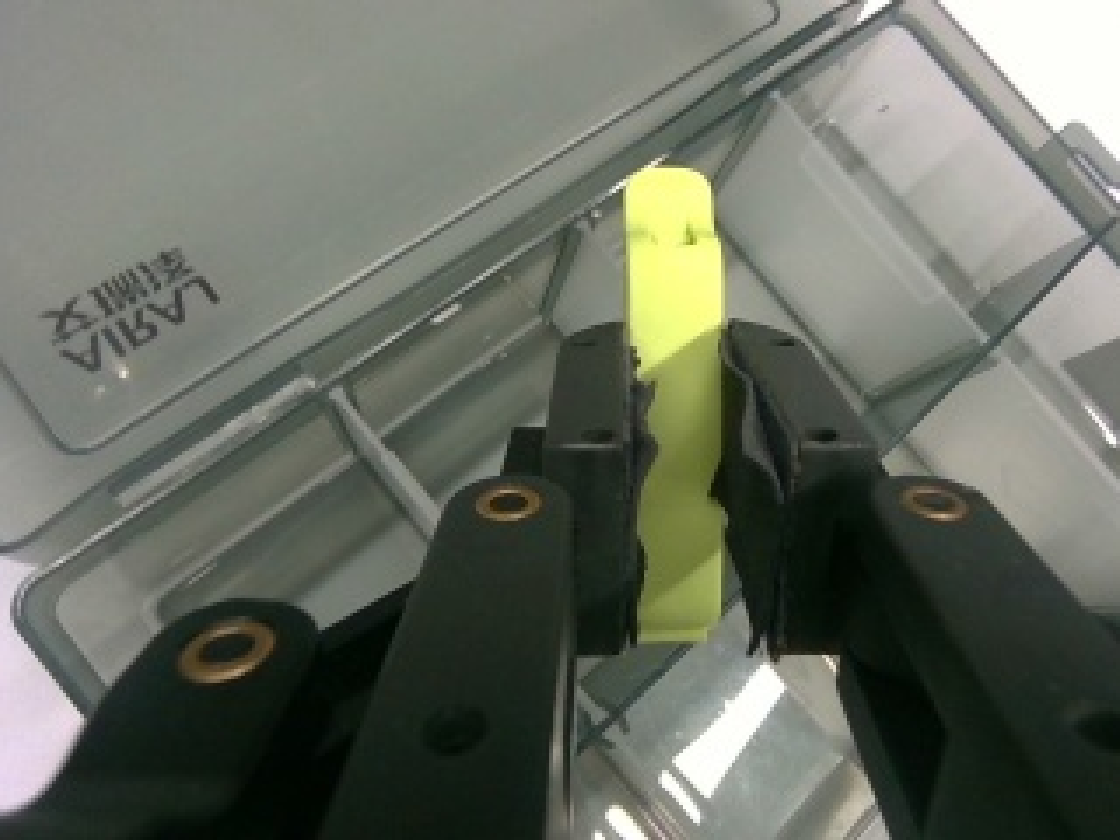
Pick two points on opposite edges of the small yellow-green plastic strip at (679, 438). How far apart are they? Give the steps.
Real size ≈ 6.0 cm
Opposite edges: (671, 169), (686, 637)
Apparent size = √((686 - 671)² + (637 - 169)²) = 468 px
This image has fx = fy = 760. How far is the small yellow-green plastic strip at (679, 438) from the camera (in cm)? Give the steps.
Depth = focal length · real size / apparent size = 760 · 6.0 / 468 = 9.7 cm
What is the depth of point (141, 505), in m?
0.108
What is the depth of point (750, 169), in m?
0.156
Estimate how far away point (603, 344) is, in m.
0.098
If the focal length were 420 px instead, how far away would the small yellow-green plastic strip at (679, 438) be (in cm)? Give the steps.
Depth = focal length · real size / apparent size = 420 · 6.0 / 468 = 5.4 cm
